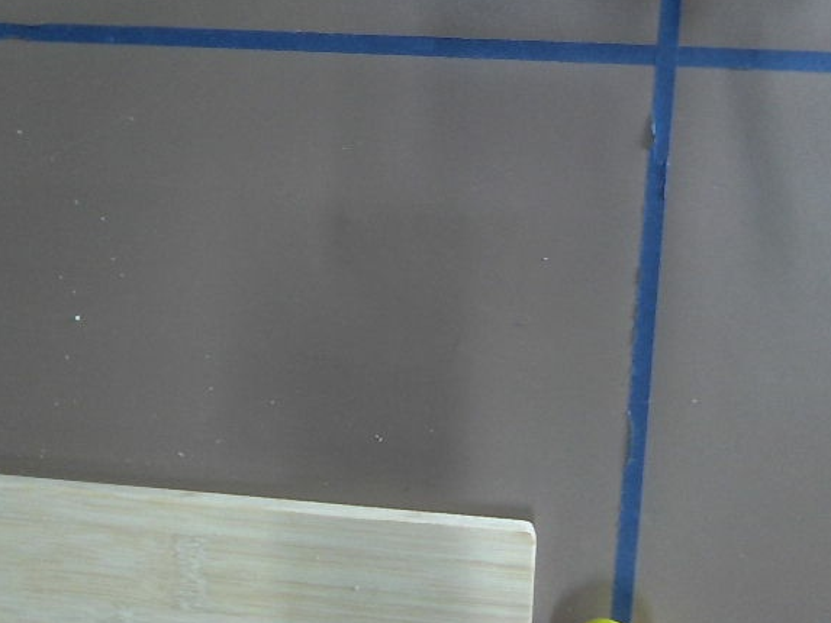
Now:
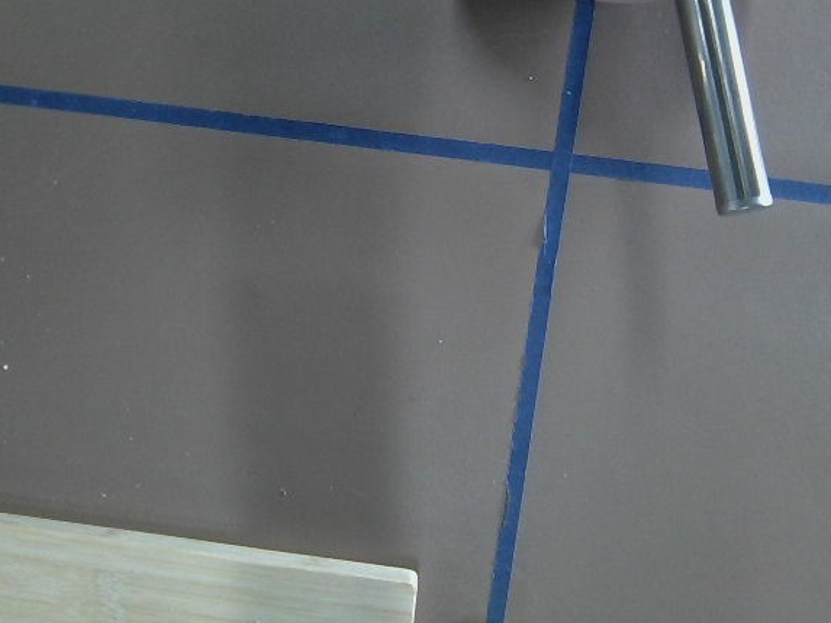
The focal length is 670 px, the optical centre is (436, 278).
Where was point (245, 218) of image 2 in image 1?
[330, 140]
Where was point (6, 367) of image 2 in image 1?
[78, 318]
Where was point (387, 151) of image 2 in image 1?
[478, 58]
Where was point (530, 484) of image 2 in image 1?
[655, 415]
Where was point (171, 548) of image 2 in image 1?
[258, 505]
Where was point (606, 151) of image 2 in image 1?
[714, 41]
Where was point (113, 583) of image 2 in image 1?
[194, 549]
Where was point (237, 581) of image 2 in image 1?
[332, 540]
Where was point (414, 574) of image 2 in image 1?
[529, 524]
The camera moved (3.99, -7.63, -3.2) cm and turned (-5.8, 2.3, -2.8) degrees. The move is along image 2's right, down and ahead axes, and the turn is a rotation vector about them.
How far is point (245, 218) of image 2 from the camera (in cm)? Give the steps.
Same point in image 1: (330, 140)
Lens distortion: small
Without the rotation = (330, 140) rotated by (5.8, -2.3, 2.8) degrees = (308, 60)
Disparity in y = 60 − 218 = -158 px
Pixels from centre = 60 − 278 = -218 px
Depth = (focal length × move down − pixels from centre × move ahead) ÷ disparity = (670 × (-7.63) − (-218) × (-3.2)) ÷ (-158) = (-5112.1 − 697.6) ÷ (-158) = -5809.7 ÷ (-158) = 36.8 cm
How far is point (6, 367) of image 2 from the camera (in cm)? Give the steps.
Same point in image 1: (78, 318)
Lens distortion: small
Without the rotation = (78, 318) rotated by (5.8, -2.3, 2.8) degrees = (43, 232)
Disparity in y = 232 − 367 = -135 px
Pixels from centre = 232 − 278 = -46 px
Depth = (focal length × move down − pixels from centre × move ahead) ÷ disparity = (670 × (-7.63) − (-46) × (-3.2)) ÷ (-135) = (-5112.1 − 147.2) ÷ (-135) = -5259.3 ÷ (-135) = 39.0 cm
